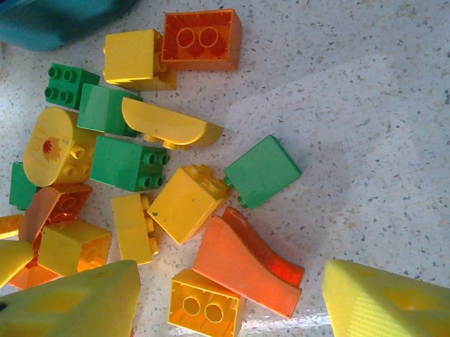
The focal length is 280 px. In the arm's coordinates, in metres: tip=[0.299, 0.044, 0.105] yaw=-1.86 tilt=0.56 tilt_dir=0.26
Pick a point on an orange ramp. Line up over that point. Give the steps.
Orange ramp: at (246, 270)
Going straight down, the gripper lands at: (273, 224)
Gap right in the image ≈ -0.011 m
Gap up in the image ≈ -0.022 m
Image right, in the arm's axes = (cos(yaw), sin(yaw)) = (cos(-1.86), sin(-1.86)) = (-0.285, -0.958)
Image up, in the arm's axes = (-sin(yaw), cos(yaw)) = (0.958, -0.285)
Move = gap right · image right + gap up · image up = -0.011 · (-0.285, -0.958) + (-0.022) · (0.958, -0.285) = (-0.018, 0.017) m
Target = tip + move = (0.299, 0.044) + (-0.018, 0.017) = (0.281, 0.061) m
Distance to move = √((-0.018)² + 0.017²) = 0.025 m
Lined up to begin with (within 0.02 m)? 0.025 ≥ 0.02, so no
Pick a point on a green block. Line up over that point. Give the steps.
Green block: at (262, 170)
Going straight down, the gripper lands at: (273, 224)
Gap right in the image ≈ -0.004 m
Gap up in the image ≈ 0.035 m
Image right, in the arm's axes = (cos(yaw), sin(yaw)) = (cos(-1.86), sin(-1.86)) = (-0.285, -0.958)
Image up, in the arm's axes = (-sin(yaw), cos(yaw)) = (0.958, -0.285)
Move = gap right · image right + gap up · image up = -0.004 · (-0.285, -0.958) + 0.035 · (0.958, -0.285) = (0.035, -0.006) m
Target = tip + move = (0.299, 0.044) + (0.035, -0.006) = (0.334, 0.038) m
Distance to move = √(0.035² + (-0.006)²) = 0.036 m
Lined up to begin with (within 0.02 m)? 0.036 ≥ 0.02, so no
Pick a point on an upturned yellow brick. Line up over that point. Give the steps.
Upturned yellow brick: at (204, 306)
Going straight down, the gripper lands at: (273, 224)
Gap right in the image ≈ -0.042 m
Gap up in the image ≈ -0.053 m
Image right, in the arm's axes = (cos(yaw), sin(yaw)) = (cos(-1.86), sin(-1.86)) = (-0.285, -0.958)
Image up, in the arm's axes = (-sin(yaw), cos(yaw)) = (0.958, -0.285)
Move = gap right · image right + gap up · image up = -0.042 · (-0.285, -0.958) + (-0.053) · (0.958, -0.285) = (-0.039, 0.055) m
Target = tip + move = (0.299, 0.044) + (-0.039, 0.055) = (0.260, 0.099) m
Distance to move = √((-0.039)² + 0.055²) = 0.067 m
Lined up to begin with (within 0.02 m)? 0.067 ≥ 0.02, so no
